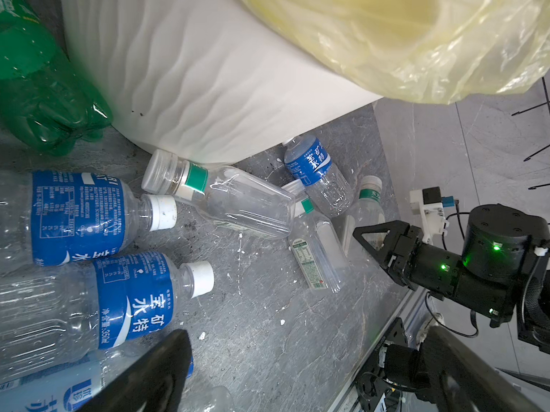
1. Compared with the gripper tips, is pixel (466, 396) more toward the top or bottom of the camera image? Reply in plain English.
Pixel (466, 396) is nearer the bottom of the camera image than the gripper tips.
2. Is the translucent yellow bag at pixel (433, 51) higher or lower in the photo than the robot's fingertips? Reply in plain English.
In the photo, the translucent yellow bag at pixel (433, 51) appears higher than the robot's fingertips.
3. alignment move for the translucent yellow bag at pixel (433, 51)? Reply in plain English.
Relative to where the gripper currently aims, the translucent yellow bag lies 4.3 cm to the right and 9.4 cm up.
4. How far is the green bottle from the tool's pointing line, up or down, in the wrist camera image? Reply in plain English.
In the wrist camera image, the vertical offset of the green bottle from the gripper's pointing line is 6.8 cm up.
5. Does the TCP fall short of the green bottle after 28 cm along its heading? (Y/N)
N
